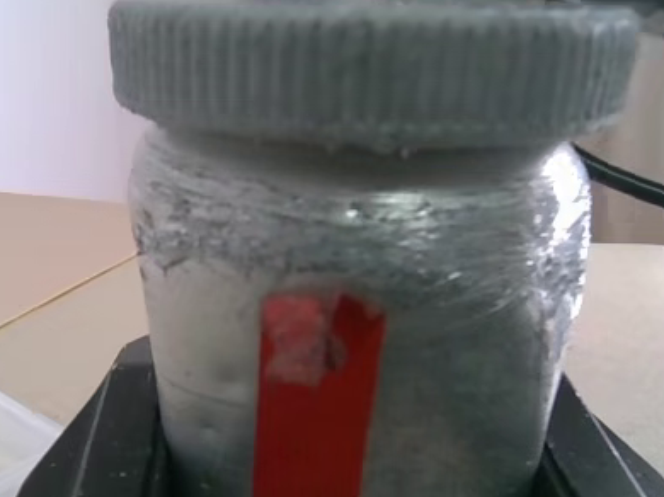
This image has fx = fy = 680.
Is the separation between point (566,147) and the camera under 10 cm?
Yes

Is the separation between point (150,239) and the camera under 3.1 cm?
No

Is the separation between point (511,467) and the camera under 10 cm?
Yes

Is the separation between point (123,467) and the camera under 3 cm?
No

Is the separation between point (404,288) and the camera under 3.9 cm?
No

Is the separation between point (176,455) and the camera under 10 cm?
Yes

